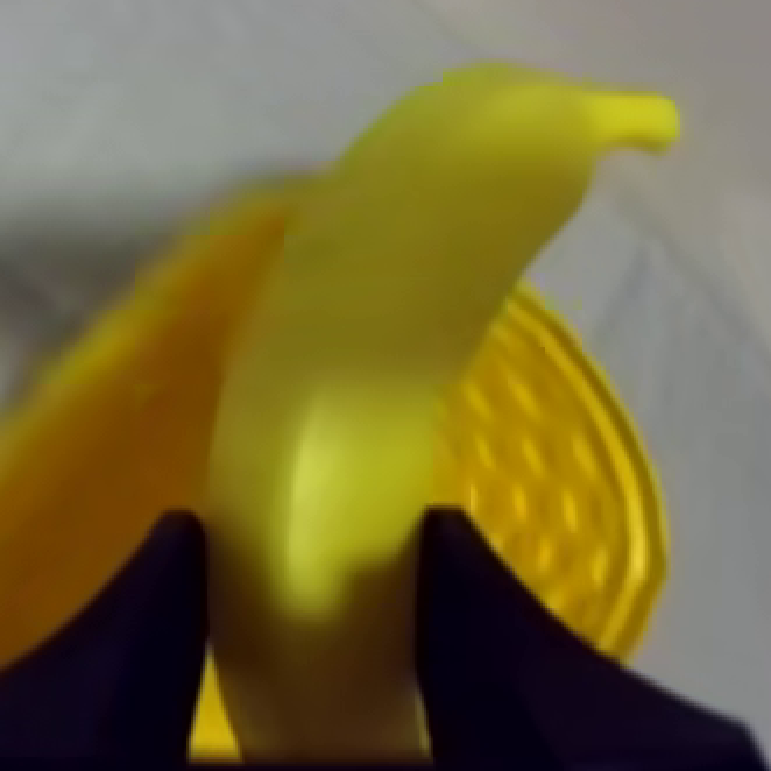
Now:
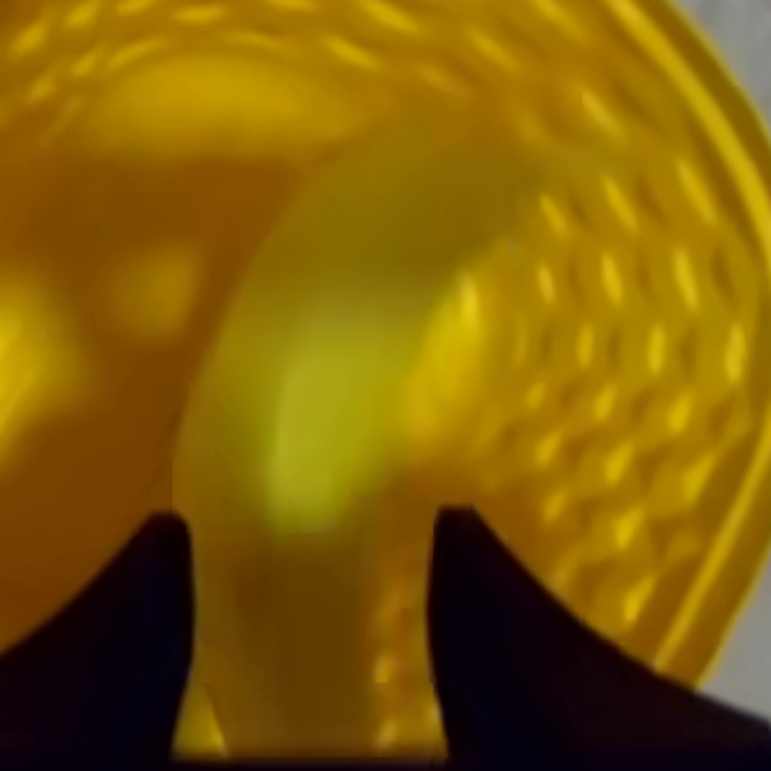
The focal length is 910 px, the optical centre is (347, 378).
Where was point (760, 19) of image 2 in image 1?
[677, 278]
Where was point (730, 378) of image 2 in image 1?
[594, 582]
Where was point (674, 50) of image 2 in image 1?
[577, 363]
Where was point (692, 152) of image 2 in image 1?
[583, 428]
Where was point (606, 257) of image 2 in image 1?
[517, 486]
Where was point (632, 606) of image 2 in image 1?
hidden
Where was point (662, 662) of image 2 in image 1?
out of view
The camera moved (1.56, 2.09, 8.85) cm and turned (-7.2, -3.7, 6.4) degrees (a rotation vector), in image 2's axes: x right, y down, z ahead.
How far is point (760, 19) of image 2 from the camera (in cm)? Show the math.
Same point in image 1: (677, 278)
Lens distortion: too large to triangulate
Estimated depth ≈ 30.2 cm
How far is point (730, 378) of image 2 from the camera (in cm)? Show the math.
Same point in image 1: (594, 582)
Lens distortion: too large to triangulate
Estimated depth ≈ 19.2 cm
